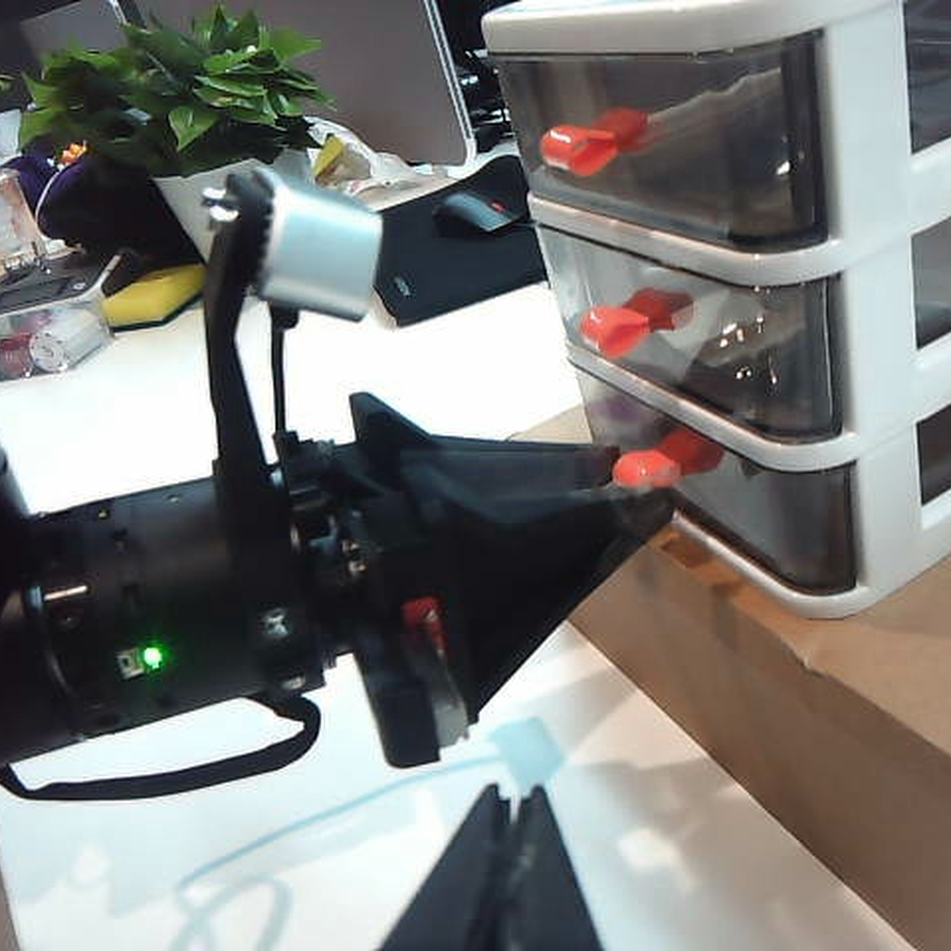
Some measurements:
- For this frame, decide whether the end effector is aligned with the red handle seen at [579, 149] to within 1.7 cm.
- nope
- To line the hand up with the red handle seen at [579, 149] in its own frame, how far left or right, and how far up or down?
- 0.1 cm to the left, then 3.0 cm up.
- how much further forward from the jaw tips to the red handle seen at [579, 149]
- 18.4 cm.
